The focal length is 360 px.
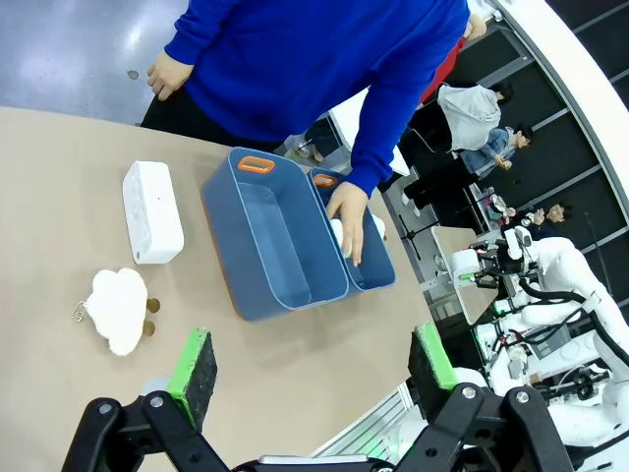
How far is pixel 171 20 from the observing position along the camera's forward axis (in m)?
2.069

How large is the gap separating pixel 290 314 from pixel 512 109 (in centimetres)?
420.5

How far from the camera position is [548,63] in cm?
317.2

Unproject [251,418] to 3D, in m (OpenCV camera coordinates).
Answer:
(-0.092, 0.258, 0.471)

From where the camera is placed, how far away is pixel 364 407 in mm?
663

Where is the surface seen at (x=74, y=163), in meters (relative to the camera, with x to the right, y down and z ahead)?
(-0.340, -0.110, 0.417)

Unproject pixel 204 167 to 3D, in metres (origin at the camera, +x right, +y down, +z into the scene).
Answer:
(-0.198, -0.134, 0.619)

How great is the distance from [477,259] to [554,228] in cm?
356.0

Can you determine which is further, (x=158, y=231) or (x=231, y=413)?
(x=231, y=413)

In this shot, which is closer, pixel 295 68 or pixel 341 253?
pixel 295 68

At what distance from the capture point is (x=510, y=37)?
3428 mm

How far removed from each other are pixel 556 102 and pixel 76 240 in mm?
4575

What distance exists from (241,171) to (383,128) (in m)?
0.318

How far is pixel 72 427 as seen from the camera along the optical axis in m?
0.287

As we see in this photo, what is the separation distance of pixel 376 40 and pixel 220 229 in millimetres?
442

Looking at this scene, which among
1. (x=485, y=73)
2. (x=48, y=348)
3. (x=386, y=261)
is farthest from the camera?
(x=485, y=73)

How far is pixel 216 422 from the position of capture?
0.428 m

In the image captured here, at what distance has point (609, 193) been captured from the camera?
3.049 m

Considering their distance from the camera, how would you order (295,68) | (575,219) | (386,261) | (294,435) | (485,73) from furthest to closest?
(485,73) > (575,219) > (386,261) > (295,68) > (294,435)

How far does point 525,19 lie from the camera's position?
3193 millimetres

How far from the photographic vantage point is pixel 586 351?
9.177 feet

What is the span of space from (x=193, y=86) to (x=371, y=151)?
1.343 ft

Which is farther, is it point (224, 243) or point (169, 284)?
point (224, 243)
